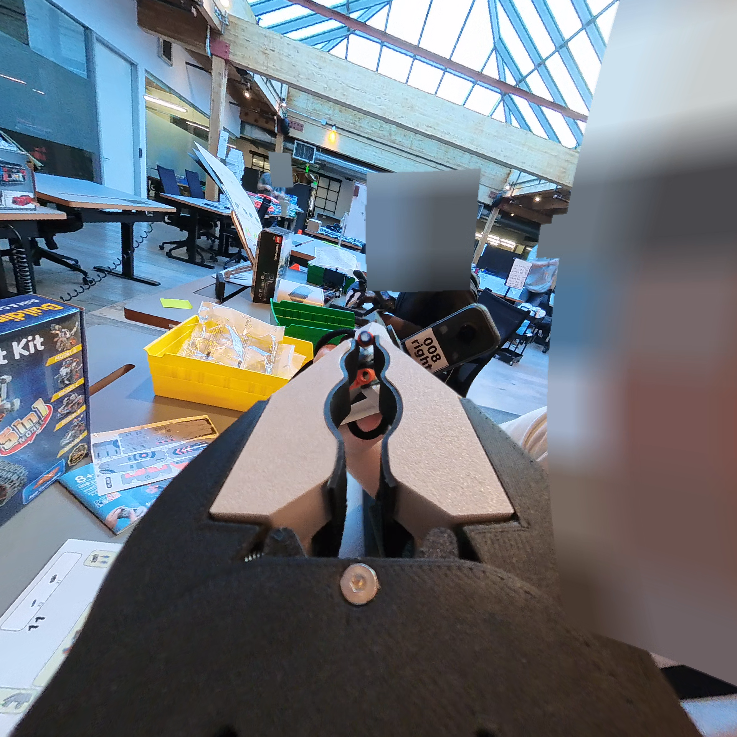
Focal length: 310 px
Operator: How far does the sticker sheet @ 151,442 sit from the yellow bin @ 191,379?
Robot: Roughly 134 mm in a straight line.
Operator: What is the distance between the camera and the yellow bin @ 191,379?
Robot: 581 mm, roughly.
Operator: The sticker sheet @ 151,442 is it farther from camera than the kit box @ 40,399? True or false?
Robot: true
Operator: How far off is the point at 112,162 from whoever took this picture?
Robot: The depth is 4910 mm.
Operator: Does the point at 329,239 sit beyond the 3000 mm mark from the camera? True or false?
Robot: true
